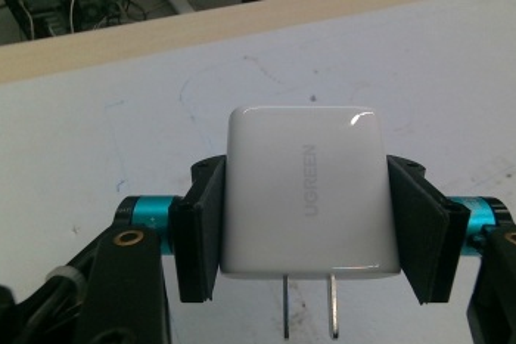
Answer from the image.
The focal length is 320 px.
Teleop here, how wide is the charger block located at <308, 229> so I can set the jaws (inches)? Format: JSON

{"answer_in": 1.9}

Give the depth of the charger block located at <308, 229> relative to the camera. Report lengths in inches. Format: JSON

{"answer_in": 3.5}

